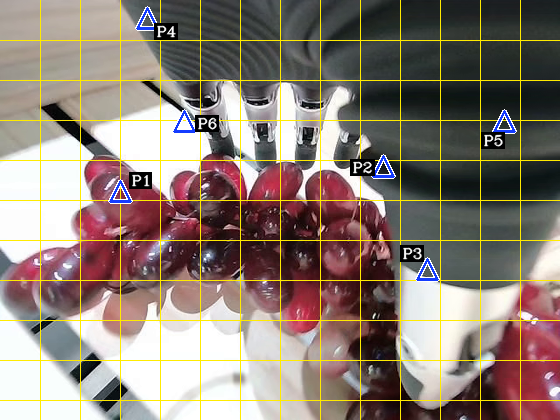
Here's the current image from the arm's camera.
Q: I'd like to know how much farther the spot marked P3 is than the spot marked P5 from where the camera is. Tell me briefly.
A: The gap is 0.024 meters.
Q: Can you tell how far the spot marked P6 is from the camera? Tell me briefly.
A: 0.193 meters, roughly.
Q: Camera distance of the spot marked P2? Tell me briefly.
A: The depth is 0.057 meters.
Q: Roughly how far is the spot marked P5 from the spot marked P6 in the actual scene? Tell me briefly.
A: 0.195 meters
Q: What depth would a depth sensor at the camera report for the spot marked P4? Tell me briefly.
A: I'd estimate 0.063 meters.
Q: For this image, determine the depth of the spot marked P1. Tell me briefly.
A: The depth is 0.098 meters.
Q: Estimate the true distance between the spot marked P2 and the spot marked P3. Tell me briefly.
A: Roughly 0.024 meters in a straight line.
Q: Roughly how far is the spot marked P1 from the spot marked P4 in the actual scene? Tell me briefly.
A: roughly 0.056 meters
